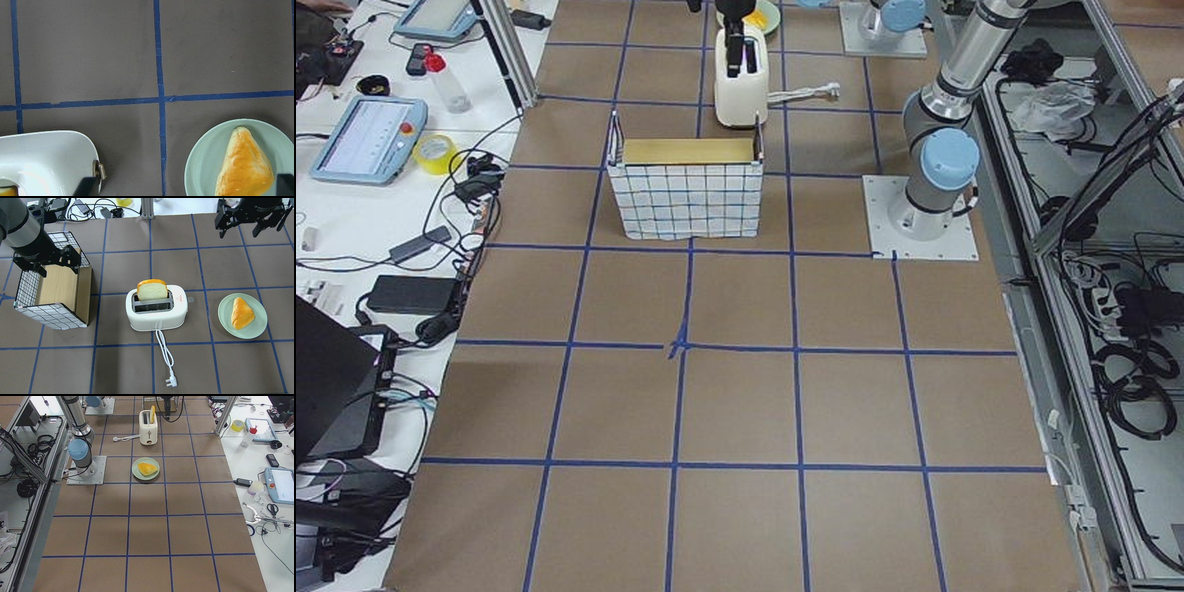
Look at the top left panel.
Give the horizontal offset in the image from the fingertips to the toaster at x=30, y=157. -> Left: 176 mm
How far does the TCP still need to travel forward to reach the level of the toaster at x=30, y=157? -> 193 mm
